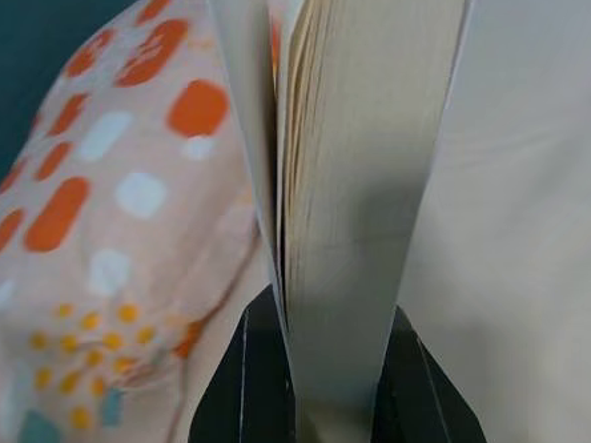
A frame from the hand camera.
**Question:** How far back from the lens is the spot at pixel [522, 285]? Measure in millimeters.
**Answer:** 328 millimeters

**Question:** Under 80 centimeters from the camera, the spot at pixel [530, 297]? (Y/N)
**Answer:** Y

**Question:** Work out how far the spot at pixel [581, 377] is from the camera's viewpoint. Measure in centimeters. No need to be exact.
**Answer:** 28 centimeters

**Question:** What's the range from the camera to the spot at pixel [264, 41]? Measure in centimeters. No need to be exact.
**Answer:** 7 centimeters

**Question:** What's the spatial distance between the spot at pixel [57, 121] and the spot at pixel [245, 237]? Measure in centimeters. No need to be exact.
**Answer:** 24 centimeters

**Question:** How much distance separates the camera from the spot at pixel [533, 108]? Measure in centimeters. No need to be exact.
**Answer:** 40 centimeters

